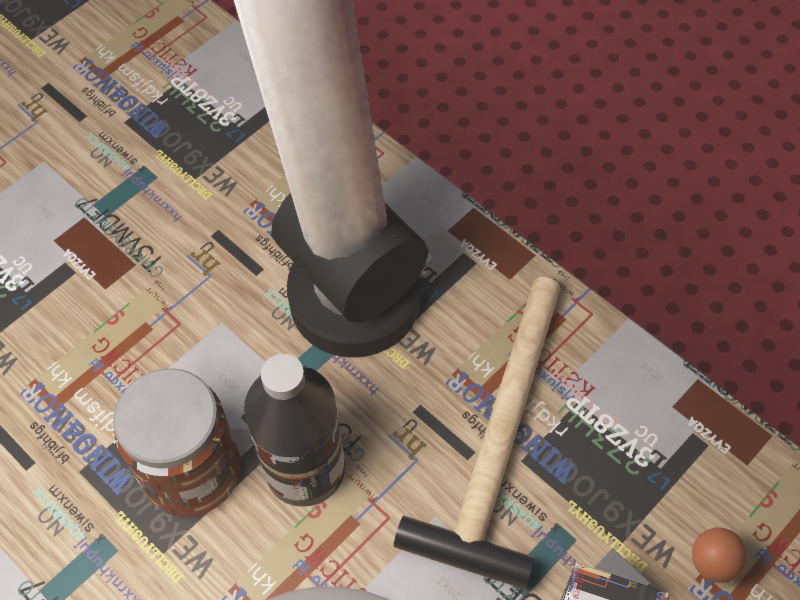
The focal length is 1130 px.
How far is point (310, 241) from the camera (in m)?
0.896
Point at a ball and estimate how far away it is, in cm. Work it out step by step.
Position in the image: (719, 555)
Edge pixels: (699, 535), (739, 574)
Apparent size = sqrt((739 - 699)^2 + (574 - 535)^2) = 56 px
Real size ≈ 4.1 cm
Distance from the camera = focal length * real size / apparent size = 1130 * 4.1 / 56 = 82.7 cm
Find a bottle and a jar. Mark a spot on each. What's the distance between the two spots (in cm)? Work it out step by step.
Bottle: at (295, 431), depth ≈ 82.0 cm
Jar: at (177, 442), depth ≈ 83.9 cm
Offset in the image plane ≈ 9.0 cm
Depth offset = 83.9 - 82.0 = 1.9 cm
Straight-line distance = sqrt(offset in the image plane^2 + depth offset^2) = sqrt(9.0^2 + 1.9^2) = 9.2 cm
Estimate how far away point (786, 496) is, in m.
0.936
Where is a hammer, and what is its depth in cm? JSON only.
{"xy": [491, 463], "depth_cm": 92.7}
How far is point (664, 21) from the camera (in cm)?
224.6
